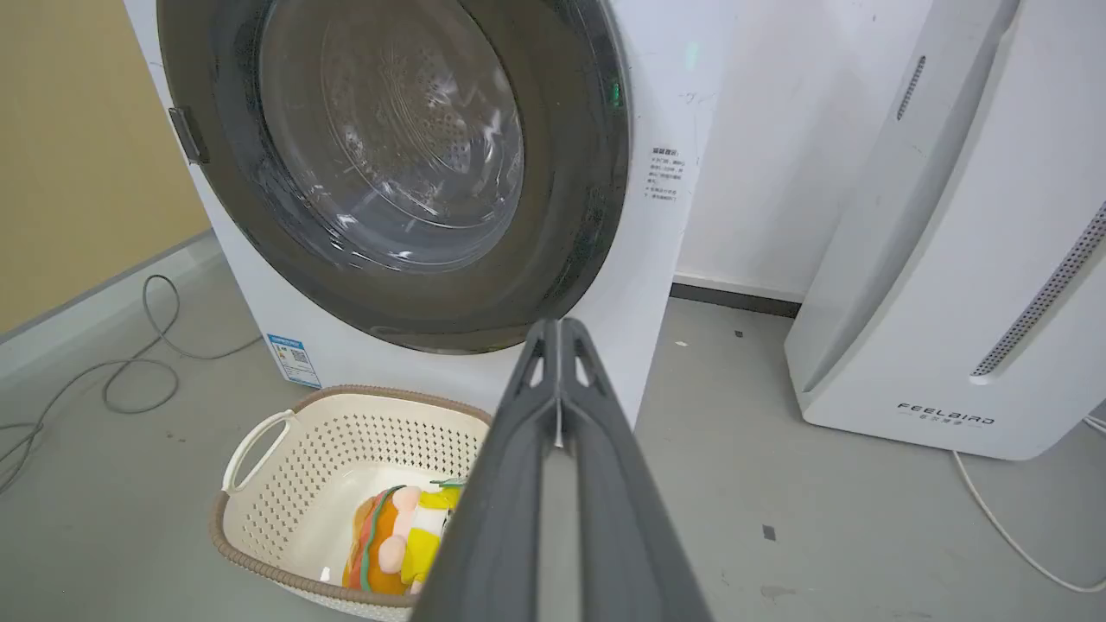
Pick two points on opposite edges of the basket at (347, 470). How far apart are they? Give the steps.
Physical size ≈ 24.6 cm
Edges: (296, 593), (382, 388)
Size in the image = √((382 − 296)² + (593 − 388)²) = 222 px
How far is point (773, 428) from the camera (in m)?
0.74
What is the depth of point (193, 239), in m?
1.08
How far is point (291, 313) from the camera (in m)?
0.63
